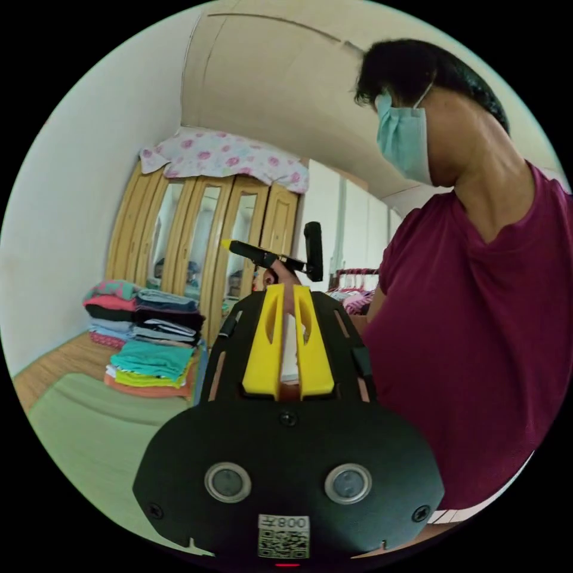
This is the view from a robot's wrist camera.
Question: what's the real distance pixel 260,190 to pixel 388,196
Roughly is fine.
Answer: Estimated: 10ft.

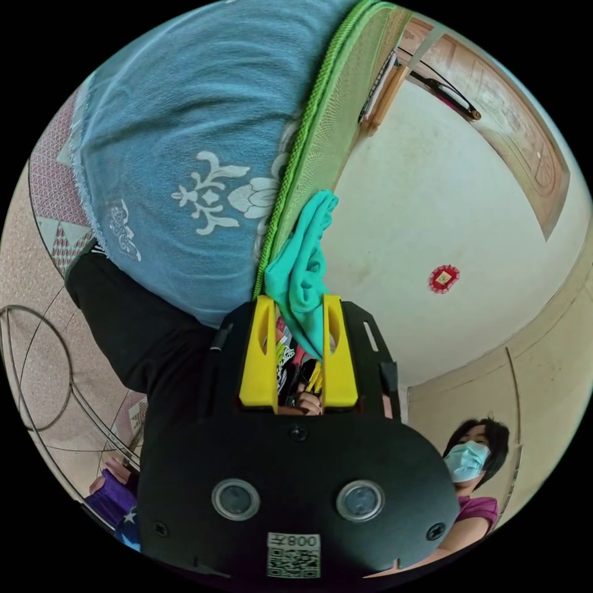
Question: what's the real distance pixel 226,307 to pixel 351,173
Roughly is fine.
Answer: Estimated: 5ft.

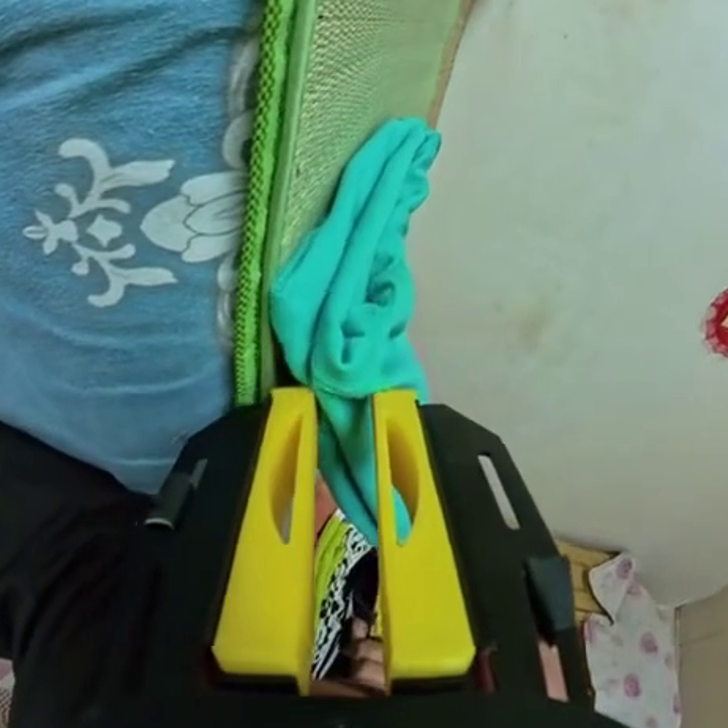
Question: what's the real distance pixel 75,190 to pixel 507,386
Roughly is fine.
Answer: Estimated: 7ft.

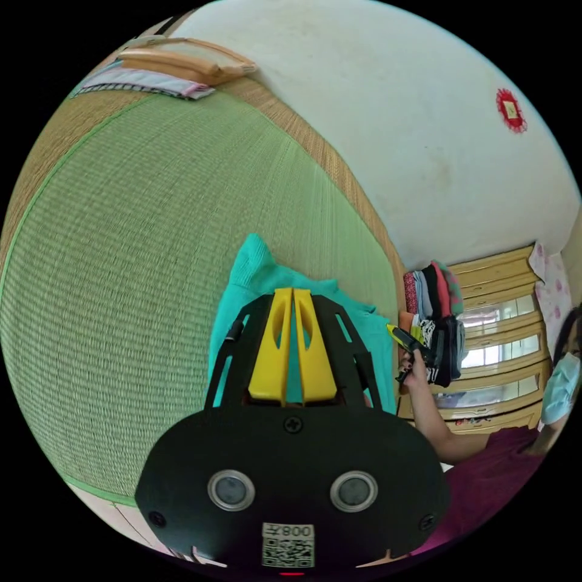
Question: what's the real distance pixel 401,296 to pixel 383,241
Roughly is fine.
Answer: Estimated: 2ft.

